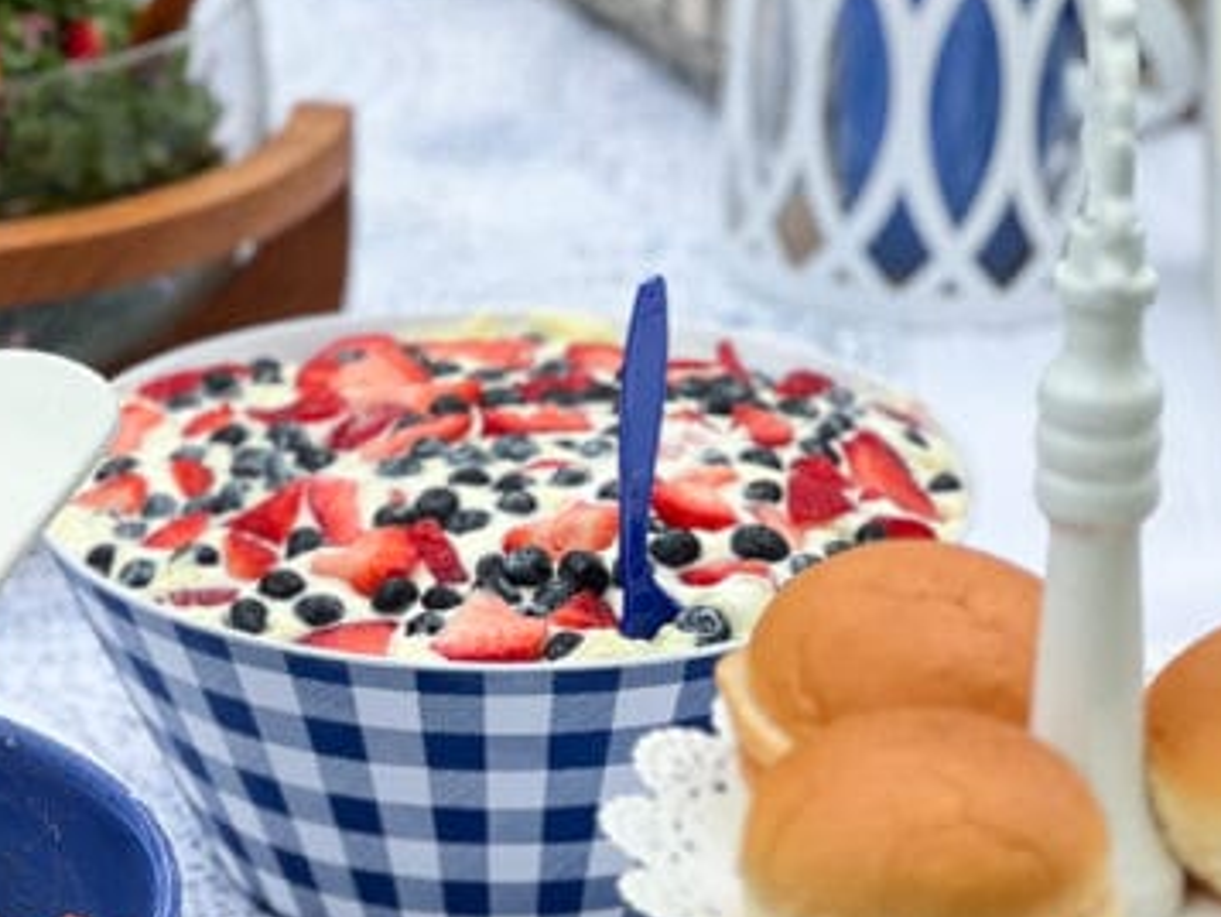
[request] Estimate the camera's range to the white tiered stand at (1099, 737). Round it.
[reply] 5 ft
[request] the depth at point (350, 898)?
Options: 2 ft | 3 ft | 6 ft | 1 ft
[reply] 6 ft
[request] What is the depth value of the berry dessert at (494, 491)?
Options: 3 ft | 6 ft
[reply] 6 ft
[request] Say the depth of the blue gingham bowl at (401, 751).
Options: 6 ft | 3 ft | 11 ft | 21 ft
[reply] 6 ft
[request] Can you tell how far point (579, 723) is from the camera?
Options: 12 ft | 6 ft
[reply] 6 ft
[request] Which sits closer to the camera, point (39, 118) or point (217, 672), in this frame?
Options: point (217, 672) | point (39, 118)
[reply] point (217, 672)
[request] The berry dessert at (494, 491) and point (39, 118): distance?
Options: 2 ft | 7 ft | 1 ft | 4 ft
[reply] 1 ft
